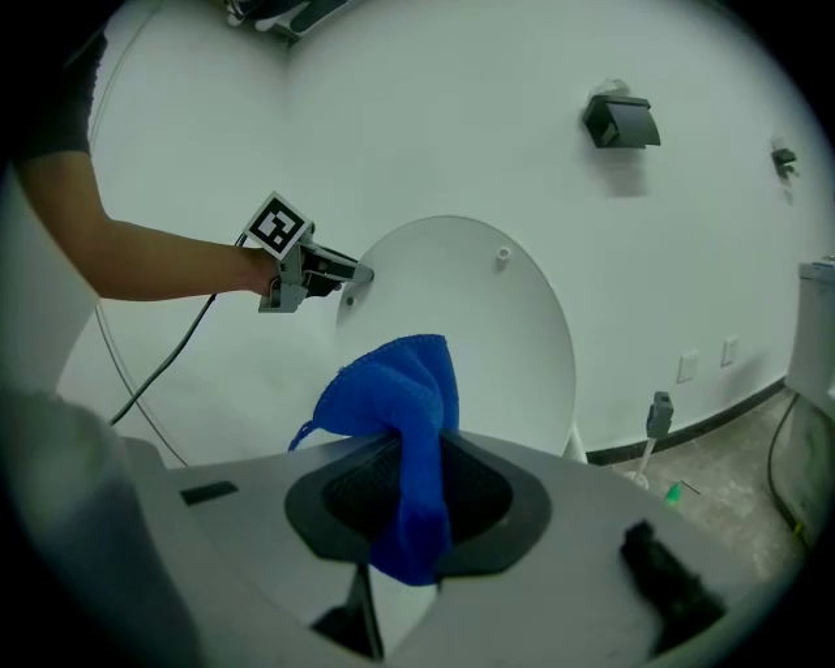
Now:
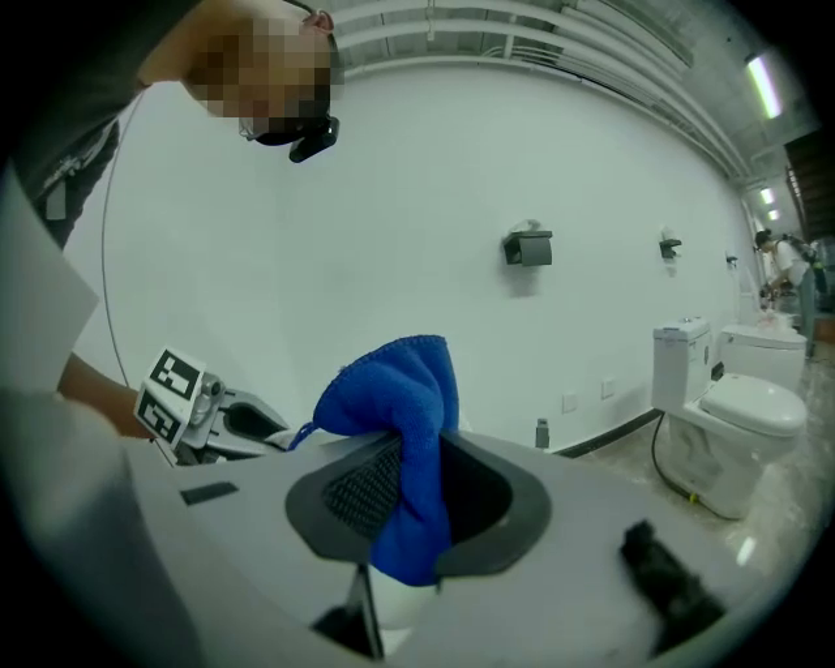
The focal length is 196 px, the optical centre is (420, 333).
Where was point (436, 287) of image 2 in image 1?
[494, 186]
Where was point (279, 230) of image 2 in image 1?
[291, 173]
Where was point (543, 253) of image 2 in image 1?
[645, 127]
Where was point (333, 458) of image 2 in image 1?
on the gripper
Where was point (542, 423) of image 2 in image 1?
[662, 399]
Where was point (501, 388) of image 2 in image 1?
[603, 341]
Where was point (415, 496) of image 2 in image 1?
on the gripper
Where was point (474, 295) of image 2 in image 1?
[555, 192]
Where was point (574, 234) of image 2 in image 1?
out of view
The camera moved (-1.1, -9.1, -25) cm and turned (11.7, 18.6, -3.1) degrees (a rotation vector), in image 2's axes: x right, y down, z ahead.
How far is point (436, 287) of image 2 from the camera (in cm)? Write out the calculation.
Match in image 1: (494, 186)
Lens distortion: too large to triangulate
Estimated depth ≈ 77.8 cm
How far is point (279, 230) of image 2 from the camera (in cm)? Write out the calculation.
Match in image 1: (291, 173)
Lens distortion: too large to triangulate
Estimated depth ≈ 80.0 cm
